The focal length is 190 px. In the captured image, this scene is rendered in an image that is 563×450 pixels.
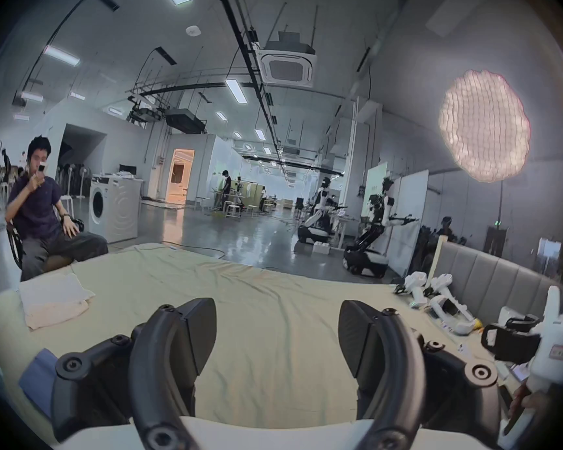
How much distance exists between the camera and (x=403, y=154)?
6255 millimetres

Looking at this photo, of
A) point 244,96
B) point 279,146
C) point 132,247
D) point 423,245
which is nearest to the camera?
point 132,247

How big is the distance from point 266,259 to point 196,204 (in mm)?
4771

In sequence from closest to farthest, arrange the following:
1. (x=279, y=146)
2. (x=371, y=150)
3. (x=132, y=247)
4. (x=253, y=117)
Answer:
(x=132, y=247) < (x=371, y=150) < (x=253, y=117) < (x=279, y=146)

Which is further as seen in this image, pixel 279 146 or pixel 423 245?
pixel 279 146

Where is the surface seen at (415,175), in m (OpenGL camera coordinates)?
(2.302, 0.843, -2.551)

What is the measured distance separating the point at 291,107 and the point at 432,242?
6.67 meters

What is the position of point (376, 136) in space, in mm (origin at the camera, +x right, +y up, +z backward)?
(3298, 3046, -5373)

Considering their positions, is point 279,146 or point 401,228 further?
point 279,146

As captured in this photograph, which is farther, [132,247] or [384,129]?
[384,129]

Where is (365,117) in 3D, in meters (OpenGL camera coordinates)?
(2.228, 2.824, -3.999)

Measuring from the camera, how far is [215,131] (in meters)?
6.69

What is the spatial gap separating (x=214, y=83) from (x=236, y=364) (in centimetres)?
549.0

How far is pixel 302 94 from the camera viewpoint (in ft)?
18.45

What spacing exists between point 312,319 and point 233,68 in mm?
5554

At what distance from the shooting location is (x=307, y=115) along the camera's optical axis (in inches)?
258.82

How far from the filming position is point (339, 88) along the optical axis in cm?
479.3

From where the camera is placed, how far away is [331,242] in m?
4.45

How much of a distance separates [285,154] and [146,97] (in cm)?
610.6

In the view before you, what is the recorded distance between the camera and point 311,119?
6765mm

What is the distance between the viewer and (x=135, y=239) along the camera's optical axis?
2.08 meters

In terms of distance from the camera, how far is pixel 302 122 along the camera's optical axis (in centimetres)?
698.6

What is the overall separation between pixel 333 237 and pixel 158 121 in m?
7.57
